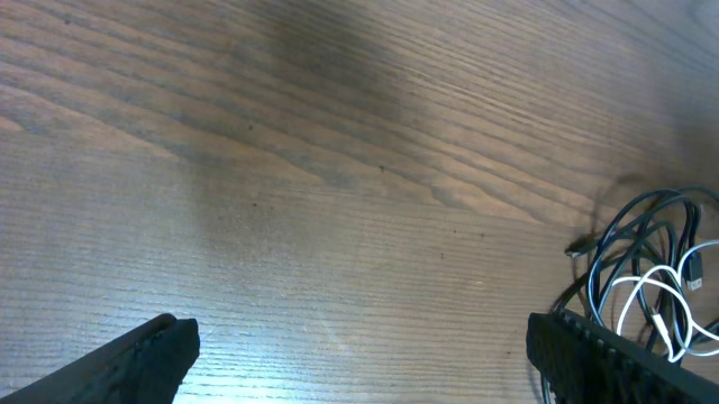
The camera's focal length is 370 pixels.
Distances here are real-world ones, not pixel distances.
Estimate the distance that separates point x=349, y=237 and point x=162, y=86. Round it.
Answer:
6 in
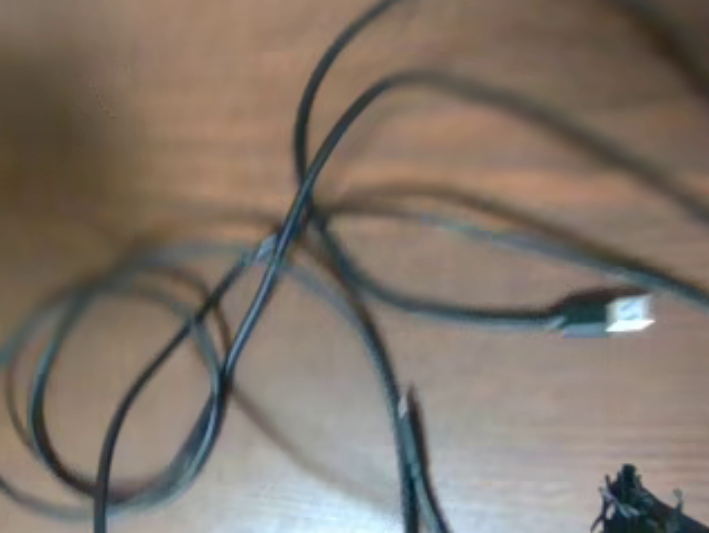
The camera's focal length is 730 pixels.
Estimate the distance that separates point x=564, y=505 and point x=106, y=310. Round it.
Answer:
9 in
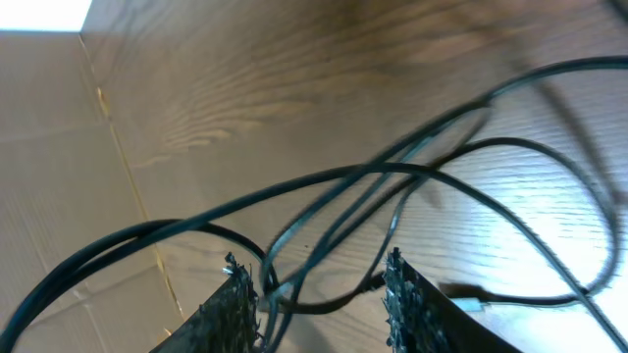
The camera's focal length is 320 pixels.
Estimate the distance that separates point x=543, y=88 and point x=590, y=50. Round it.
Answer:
1 in
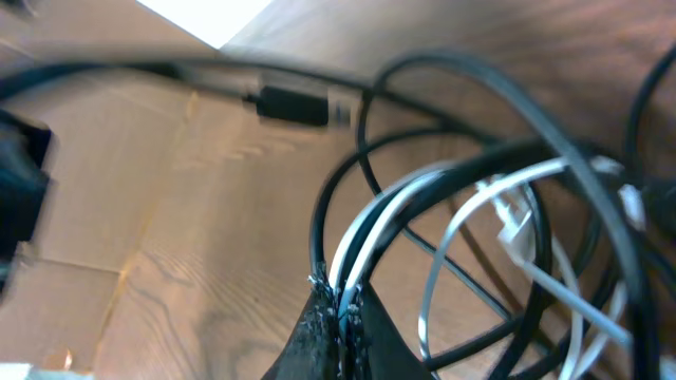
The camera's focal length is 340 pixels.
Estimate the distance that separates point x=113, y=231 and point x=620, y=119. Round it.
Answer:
35 in
